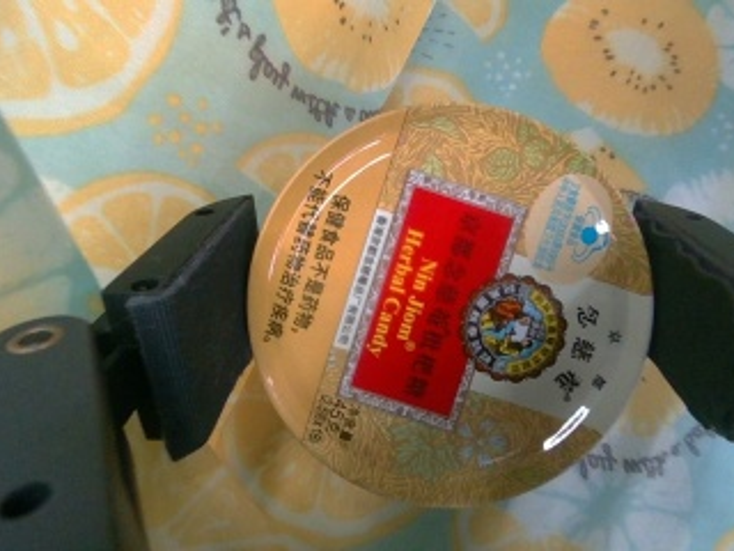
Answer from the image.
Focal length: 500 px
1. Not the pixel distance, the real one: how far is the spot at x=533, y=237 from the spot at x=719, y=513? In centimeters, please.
7.9 centimetres
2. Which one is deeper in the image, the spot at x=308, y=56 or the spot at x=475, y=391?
the spot at x=308, y=56
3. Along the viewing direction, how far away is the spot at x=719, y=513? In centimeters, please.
10.0 centimetres
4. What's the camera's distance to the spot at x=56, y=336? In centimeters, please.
6.8 centimetres
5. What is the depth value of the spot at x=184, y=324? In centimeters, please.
7.0 centimetres
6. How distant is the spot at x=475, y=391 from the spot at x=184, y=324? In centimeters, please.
4.4 centimetres
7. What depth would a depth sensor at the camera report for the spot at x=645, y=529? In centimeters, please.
10.0 centimetres
